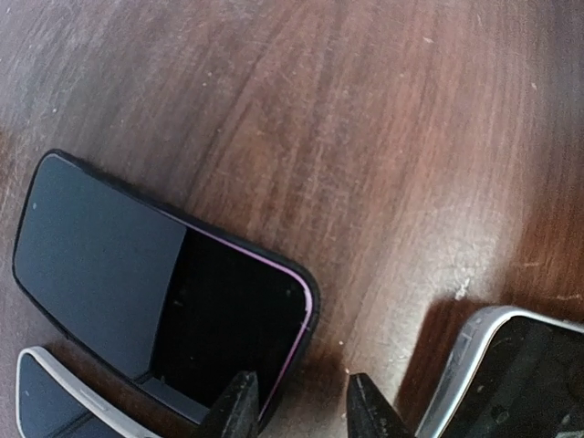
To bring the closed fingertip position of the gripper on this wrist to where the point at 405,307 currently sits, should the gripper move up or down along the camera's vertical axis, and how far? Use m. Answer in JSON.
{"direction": "up", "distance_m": 0.025}

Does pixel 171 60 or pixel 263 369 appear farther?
pixel 171 60

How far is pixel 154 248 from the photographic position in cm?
10.3

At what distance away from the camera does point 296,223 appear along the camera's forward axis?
110 mm

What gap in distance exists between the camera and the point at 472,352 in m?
0.082

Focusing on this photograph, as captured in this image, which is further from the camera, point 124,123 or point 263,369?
point 124,123

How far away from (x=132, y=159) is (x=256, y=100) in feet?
0.197

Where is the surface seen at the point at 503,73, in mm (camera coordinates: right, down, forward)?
(92, -70, 106)

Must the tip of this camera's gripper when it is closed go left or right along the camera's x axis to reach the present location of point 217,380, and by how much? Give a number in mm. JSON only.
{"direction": "left", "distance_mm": 31}

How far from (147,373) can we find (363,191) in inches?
4.28

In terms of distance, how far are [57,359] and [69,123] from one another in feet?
0.411

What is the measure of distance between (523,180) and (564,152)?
3.1 centimetres

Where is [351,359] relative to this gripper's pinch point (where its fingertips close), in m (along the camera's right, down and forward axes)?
(0.018, -0.005, 0.012)

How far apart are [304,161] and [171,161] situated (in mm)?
55

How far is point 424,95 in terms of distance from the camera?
10.9cm

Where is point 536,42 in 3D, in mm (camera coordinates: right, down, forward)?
(120, -95, 105)

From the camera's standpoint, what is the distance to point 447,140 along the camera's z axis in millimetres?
107

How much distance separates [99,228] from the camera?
0.349 feet

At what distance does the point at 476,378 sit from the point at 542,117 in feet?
0.373

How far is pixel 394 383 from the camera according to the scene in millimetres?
102

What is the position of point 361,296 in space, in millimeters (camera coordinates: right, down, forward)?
(22, 24, 106)

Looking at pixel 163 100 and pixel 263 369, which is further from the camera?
pixel 163 100

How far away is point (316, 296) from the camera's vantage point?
0.097 meters

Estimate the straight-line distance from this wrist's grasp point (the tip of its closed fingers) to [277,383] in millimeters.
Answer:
9

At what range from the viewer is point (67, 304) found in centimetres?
10.7
